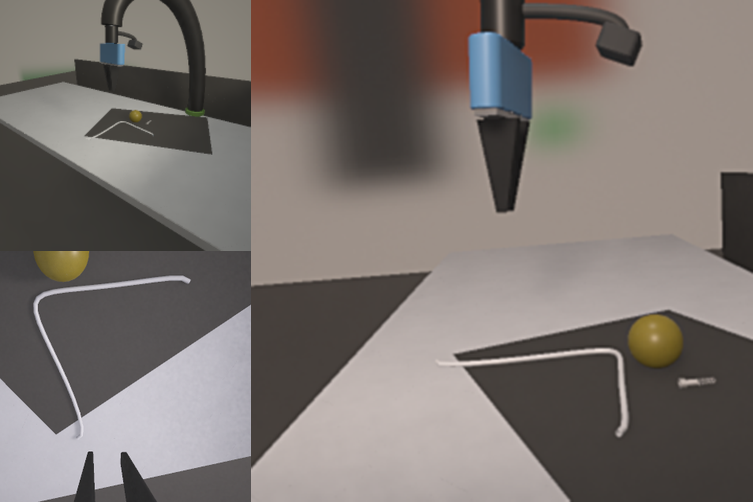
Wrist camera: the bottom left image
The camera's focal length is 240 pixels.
To center on the ball seen at (62, 260), the arm must translate left.
Along the camera's viewing axis, the ball seen at (62, 260) is 227mm out.
